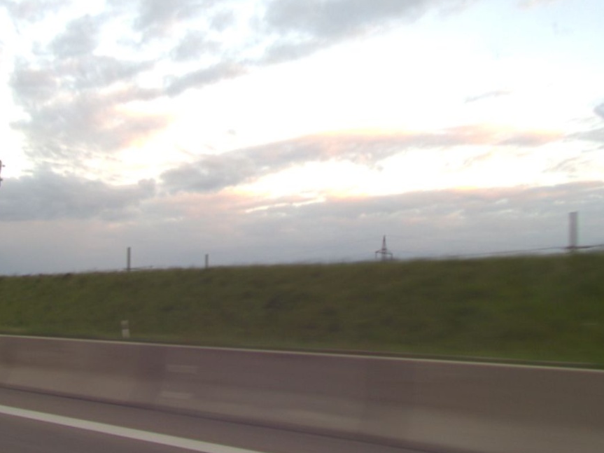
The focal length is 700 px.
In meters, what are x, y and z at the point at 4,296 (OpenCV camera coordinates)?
(-23.78, 5.35, 53.44)

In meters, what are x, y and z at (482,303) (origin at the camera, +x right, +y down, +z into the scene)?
(7.54, 3.21, 30.41)

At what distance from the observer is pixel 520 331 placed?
91.5 feet

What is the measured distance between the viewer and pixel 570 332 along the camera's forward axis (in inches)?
1057

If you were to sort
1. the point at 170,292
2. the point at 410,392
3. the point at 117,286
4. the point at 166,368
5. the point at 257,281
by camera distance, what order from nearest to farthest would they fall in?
the point at 410,392
the point at 166,368
the point at 257,281
the point at 170,292
the point at 117,286

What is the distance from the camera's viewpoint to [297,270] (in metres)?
39.5

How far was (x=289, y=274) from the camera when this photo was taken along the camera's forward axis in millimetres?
39634

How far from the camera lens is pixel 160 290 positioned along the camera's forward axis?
43.7 meters

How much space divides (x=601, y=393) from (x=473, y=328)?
23941 millimetres

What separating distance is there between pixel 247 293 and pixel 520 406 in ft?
109

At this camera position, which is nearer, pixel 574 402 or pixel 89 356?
pixel 574 402

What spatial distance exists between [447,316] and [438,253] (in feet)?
21.2

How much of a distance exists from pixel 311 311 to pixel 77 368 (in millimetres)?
25436

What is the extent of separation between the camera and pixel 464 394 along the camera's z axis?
21.3 ft

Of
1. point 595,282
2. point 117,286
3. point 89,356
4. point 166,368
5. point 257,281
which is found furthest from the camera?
point 117,286

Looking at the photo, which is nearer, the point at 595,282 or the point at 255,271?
the point at 595,282

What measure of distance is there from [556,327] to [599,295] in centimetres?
239

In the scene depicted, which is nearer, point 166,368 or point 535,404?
point 535,404

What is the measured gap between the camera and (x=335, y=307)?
3425 cm

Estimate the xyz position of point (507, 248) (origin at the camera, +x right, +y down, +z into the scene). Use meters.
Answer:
(9.63, 1.11, 34.44)

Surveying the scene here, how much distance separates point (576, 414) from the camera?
5954mm

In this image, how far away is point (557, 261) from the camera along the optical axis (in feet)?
103

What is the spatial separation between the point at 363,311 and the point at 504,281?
629 cm
